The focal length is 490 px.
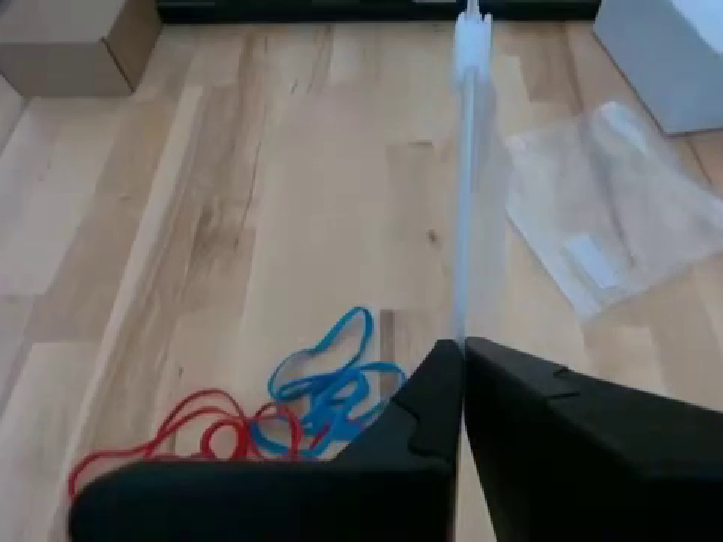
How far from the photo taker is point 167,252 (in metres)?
0.36

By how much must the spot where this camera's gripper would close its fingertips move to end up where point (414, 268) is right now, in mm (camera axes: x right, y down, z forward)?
(16, -21, 230)

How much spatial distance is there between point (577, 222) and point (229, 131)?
0.29m

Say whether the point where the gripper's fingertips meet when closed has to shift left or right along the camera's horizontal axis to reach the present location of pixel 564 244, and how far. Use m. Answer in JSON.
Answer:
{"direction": "right", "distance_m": 0.124}

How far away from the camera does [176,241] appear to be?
36.4 centimetres

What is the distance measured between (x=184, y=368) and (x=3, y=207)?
0.691 ft

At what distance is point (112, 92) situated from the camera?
0.45m

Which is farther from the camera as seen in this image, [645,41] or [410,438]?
[645,41]

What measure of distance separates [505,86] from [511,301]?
0.22 metres

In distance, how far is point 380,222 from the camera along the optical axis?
0.36m

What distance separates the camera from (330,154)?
1.316ft

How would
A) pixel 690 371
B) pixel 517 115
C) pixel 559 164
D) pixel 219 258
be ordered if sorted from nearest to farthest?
pixel 690 371 → pixel 219 258 → pixel 559 164 → pixel 517 115

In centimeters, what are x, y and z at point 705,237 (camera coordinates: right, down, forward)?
(24.6, -2.4, 32.4)

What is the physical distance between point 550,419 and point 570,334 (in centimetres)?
26.7

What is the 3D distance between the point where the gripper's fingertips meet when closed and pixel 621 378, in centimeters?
22.9

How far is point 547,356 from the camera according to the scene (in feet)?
0.97

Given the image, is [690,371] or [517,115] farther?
[517,115]

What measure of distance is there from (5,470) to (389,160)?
0.31 meters

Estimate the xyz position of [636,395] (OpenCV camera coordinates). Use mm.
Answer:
(37, 17, 61)

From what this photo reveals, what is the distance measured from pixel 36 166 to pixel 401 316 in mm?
321

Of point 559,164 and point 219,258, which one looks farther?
point 559,164

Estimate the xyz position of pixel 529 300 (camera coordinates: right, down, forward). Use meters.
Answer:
(0.113, 0.020, 0.317)

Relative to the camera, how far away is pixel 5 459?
29.2cm

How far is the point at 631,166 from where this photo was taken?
369 mm

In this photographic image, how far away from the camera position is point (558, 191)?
36.3 centimetres

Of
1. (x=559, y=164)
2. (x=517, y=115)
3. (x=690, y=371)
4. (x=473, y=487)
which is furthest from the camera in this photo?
(x=517, y=115)

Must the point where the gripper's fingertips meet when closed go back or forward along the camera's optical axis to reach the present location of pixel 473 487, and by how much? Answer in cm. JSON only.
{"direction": "forward", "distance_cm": 15.4}
